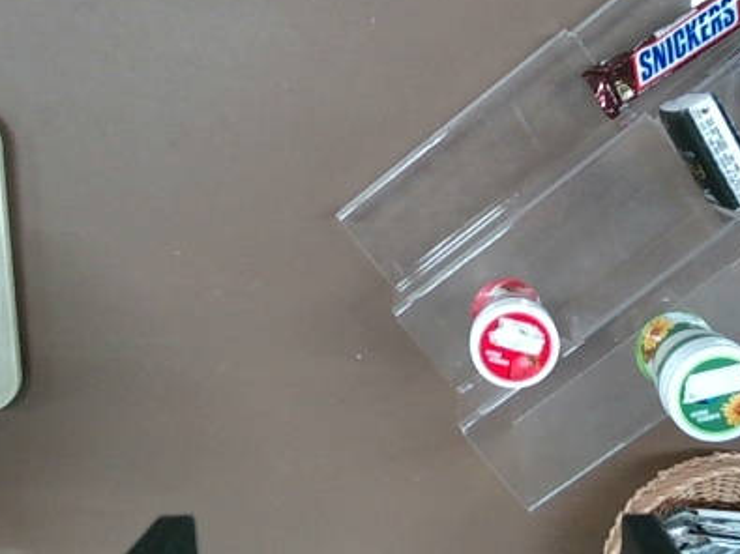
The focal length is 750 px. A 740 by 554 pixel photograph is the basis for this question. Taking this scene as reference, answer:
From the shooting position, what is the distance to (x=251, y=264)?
0.61 meters

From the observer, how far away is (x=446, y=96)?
0.56 metres

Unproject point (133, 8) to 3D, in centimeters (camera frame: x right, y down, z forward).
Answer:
(-17.3, -20.0, 57.6)

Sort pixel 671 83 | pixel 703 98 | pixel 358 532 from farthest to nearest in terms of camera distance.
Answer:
pixel 358 532 > pixel 671 83 > pixel 703 98

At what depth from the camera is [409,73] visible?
0.56 meters

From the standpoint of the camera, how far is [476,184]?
57.5 centimetres

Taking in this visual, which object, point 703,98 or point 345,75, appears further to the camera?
point 345,75

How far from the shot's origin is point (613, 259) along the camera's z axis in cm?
57.6

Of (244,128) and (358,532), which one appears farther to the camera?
(358,532)

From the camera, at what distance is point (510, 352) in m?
0.41

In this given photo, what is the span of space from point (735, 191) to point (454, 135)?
21.7 centimetres

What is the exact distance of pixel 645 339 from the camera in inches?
17.64

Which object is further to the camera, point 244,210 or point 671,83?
point 244,210

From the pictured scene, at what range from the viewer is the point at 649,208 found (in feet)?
1.86

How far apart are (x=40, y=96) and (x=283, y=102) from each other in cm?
18.3

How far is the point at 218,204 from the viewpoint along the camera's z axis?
1.974 feet

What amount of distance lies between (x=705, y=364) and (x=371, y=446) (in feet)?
1.10

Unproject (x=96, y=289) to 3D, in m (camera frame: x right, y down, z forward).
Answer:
(-0.216, 0.009, 0.628)

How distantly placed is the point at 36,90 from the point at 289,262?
0.23 m

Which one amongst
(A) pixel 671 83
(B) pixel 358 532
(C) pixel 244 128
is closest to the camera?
(A) pixel 671 83

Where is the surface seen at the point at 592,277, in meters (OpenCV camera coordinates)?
(0.178, 0.001, 0.579)

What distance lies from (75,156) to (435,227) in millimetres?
282

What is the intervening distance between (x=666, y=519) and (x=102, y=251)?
1.641ft
